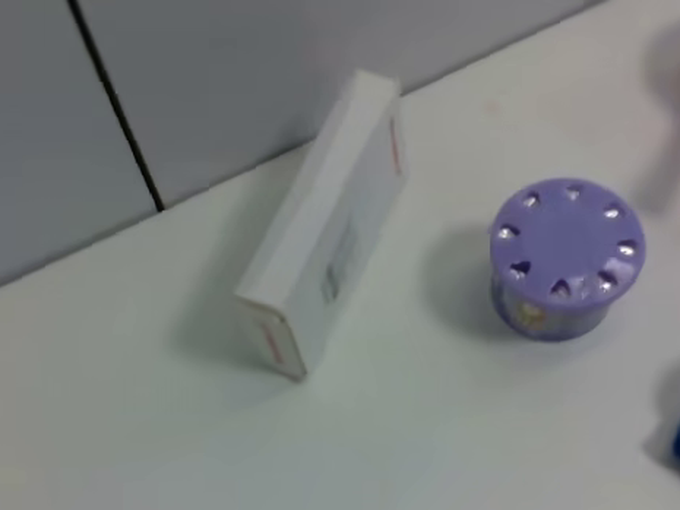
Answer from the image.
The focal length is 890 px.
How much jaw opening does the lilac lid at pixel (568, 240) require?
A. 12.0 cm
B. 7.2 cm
B
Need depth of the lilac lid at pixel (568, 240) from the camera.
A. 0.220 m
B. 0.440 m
B
